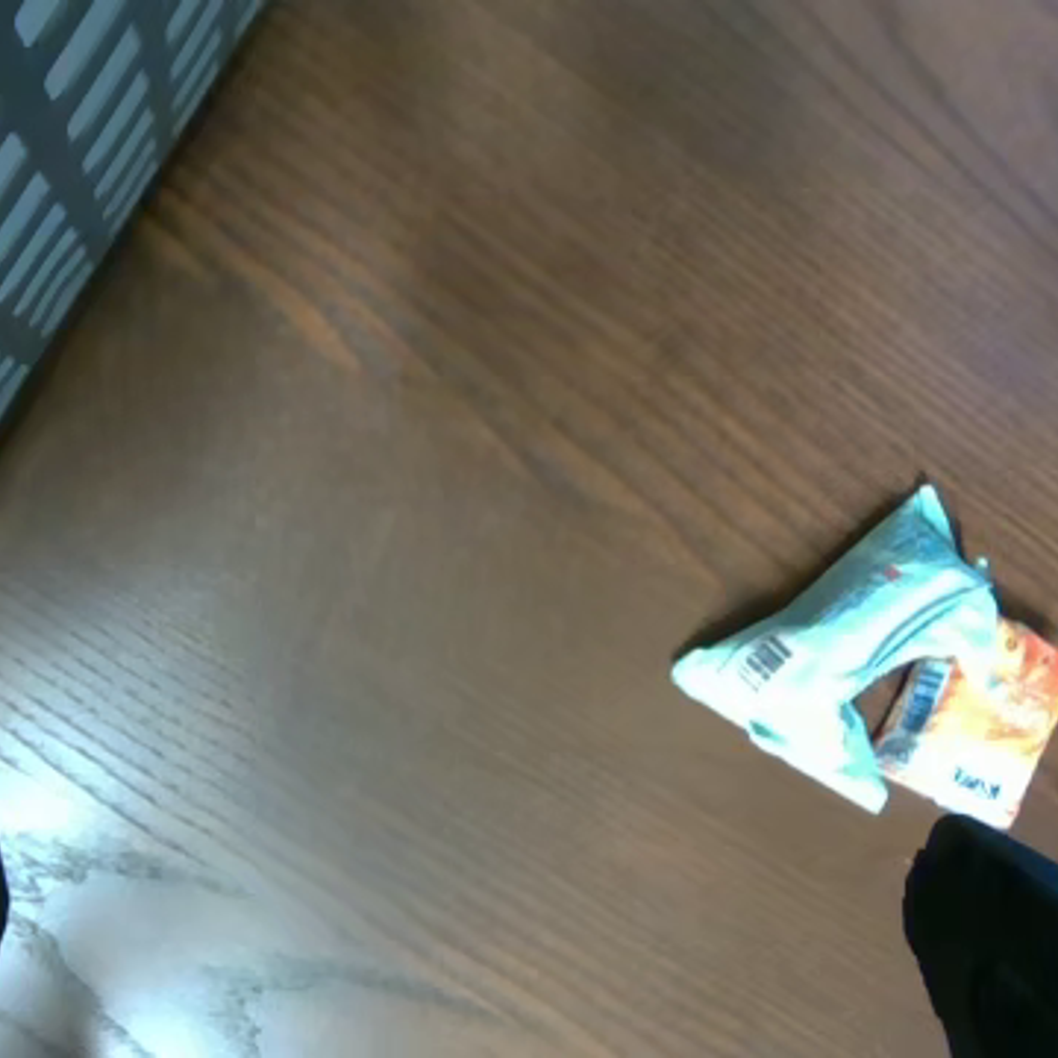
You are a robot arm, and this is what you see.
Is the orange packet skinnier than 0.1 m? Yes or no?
yes
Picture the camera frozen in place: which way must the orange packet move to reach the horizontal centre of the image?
left
